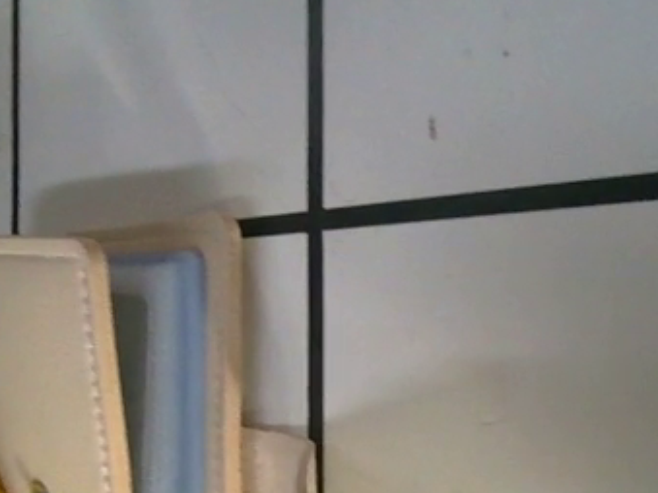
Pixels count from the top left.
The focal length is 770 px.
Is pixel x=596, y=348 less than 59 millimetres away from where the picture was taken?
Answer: no
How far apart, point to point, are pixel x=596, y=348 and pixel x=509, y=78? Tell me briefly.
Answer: Pixel x=596, y=348 and pixel x=509, y=78 are 44 millimetres apart.
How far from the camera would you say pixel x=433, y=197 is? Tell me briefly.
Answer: Looking through the camera, pixel x=433, y=197 is about 128 millimetres away.
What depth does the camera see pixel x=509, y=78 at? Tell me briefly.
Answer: The image puts pixel x=509, y=78 at a depth of 121 millimetres.
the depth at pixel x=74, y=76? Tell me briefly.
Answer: From the lens, pixel x=74, y=76 is about 191 millimetres away.
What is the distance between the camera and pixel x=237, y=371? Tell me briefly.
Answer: The depth of pixel x=237, y=371 is 147 millimetres.
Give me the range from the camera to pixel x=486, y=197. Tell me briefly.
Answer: Pixel x=486, y=197 sits 122 millimetres from the camera.
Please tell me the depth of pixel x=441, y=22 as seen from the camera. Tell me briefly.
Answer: The camera is separated from pixel x=441, y=22 by 130 millimetres.
